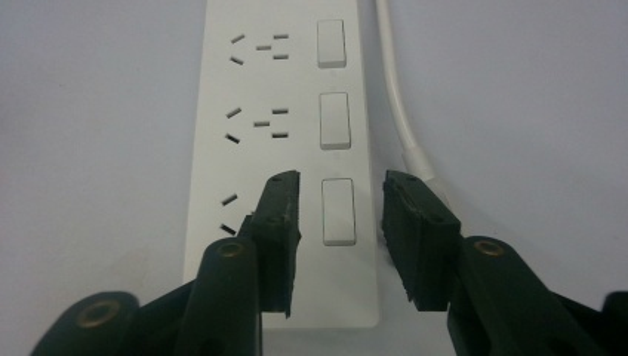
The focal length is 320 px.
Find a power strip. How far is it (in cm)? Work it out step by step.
Position in the image: (282, 122)
Edge pixels: (193, 163), (369, 163)
Size in the image = 369 − 193 = 176 px
True size ≈ 8.5 cm
Distance from the camera = focal length × true size ÷ size in the image = 320 × 8.5 ÷ 176 = 15.5 cm
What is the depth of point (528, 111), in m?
0.173
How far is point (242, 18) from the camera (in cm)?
17.8
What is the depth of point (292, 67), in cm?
16.6
